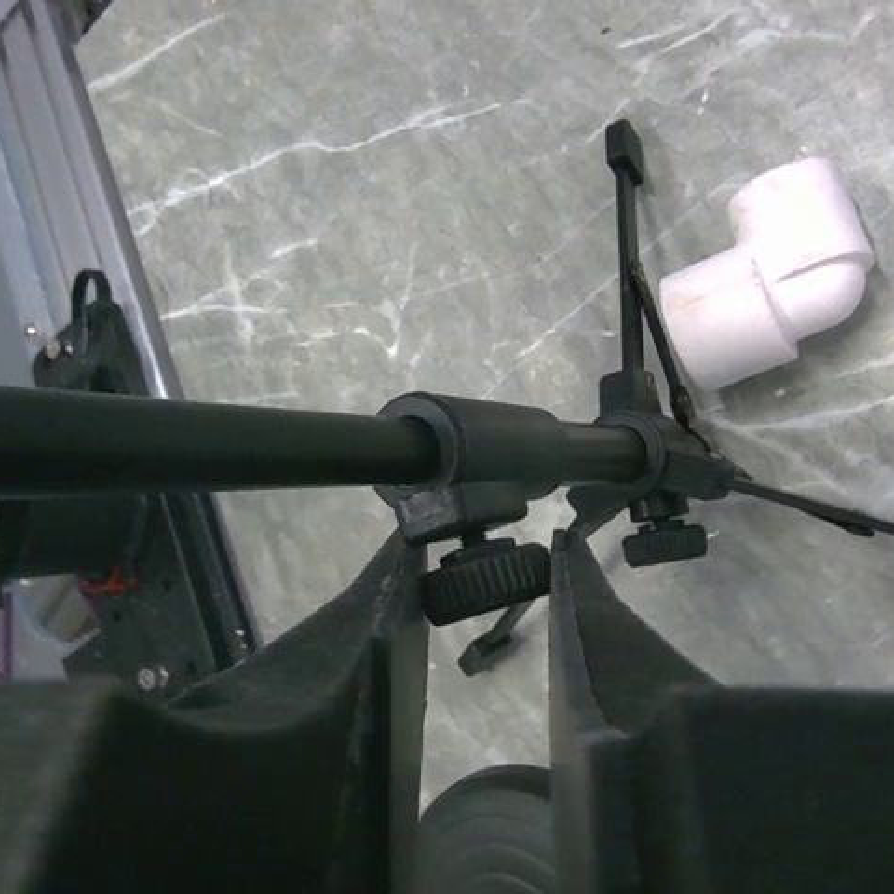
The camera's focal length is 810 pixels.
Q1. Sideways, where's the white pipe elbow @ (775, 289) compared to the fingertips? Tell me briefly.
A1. 7.5 cm right.

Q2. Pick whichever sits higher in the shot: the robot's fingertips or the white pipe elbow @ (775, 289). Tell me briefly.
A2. The white pipe elbow @ (775, 289) is higher in the shot.

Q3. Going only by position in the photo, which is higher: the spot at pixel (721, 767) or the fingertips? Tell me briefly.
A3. The fingertips are higher in the photo.

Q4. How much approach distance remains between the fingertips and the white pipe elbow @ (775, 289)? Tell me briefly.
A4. 9.4 cm or so.

